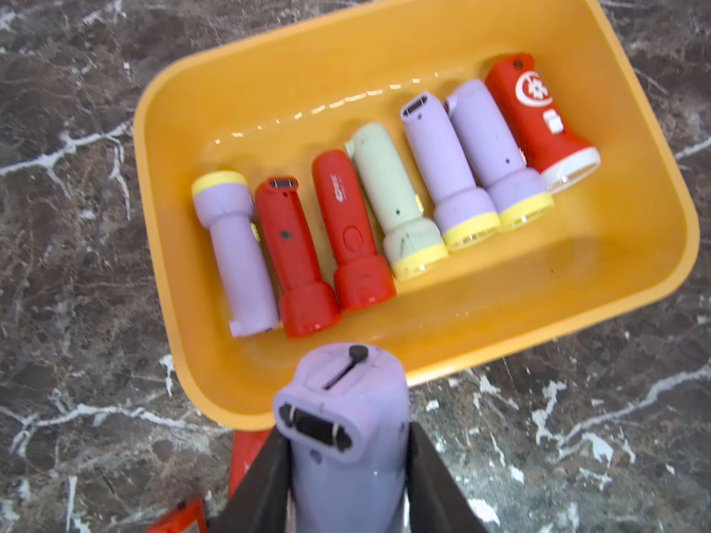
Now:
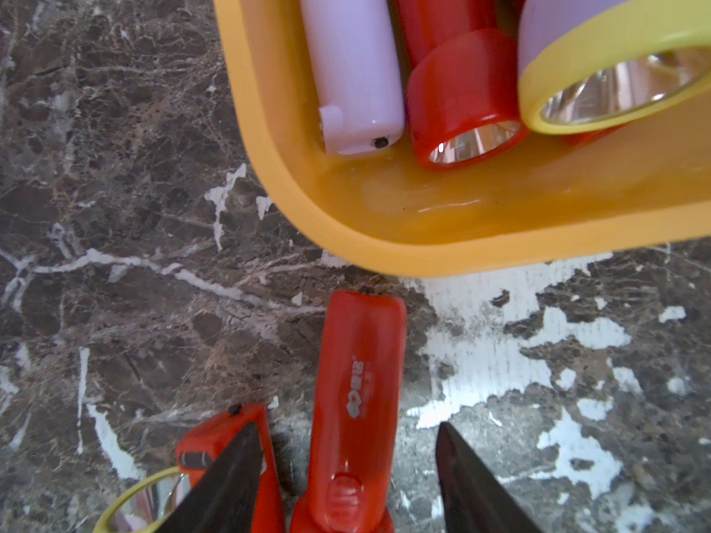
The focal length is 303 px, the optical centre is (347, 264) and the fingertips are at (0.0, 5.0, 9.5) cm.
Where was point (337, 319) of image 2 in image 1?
[238, 440]
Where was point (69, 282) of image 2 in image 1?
[63, 430]
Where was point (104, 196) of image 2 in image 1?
[91, 367]
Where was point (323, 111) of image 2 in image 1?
[230, 323]
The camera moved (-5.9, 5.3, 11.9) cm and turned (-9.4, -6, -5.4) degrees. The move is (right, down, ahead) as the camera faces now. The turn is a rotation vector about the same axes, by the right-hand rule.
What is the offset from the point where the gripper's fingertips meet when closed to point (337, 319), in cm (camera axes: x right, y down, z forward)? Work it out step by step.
Match in image 1: (238, 440)
Lens distortion: small
Corrected for the turn = (238, 440) rotated by (9.4, 6, 5.4) degrees = (267, 366)
Shift in x = 267 - 337 = -70 px
Pixels from centre = 267 - 347 = -80 px
Depth = (focal length * move right - pixels from centre * move ahead) / shift = (303 * (-5.9) - (-80) * 11.9) / (-70) = (-1787.7 - (-952)) / (-70) = -835.7 / (-70) = 11.9 cm
Right of the camera ~ -0.4 cm
Down from the camera ~ 2.0 cm
Offset = (right, down, depth) - fingertips = (-0.4, 2.0, 11.9) - (0.0, 5.0, 9.5) = (-0.4, -3.0, 2.4) cm
Between the fingers? no
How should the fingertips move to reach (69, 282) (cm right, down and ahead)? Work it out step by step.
Match in image 1: (63, 430)
Lens distortion: small, but non-square pixels can throw off triangulation
Estimated depth ~ 16.9 cm
Right of the camera = (x - centre x) * depth / focal length = (69 - 347) * 16.9 / 303 = -15.5 cm
Down from the camera = (y - centre y) * depth / focal length = (282 - 264) * 16.9 / 303 = 1.0 cm
Offset = (right, down, depth) - fingertips = (-15.5, 1.0, 16.9) - (0.0, 5.0, 9.5) = (-15.5, -4.0, 7.4) cm
Between the fingers? no
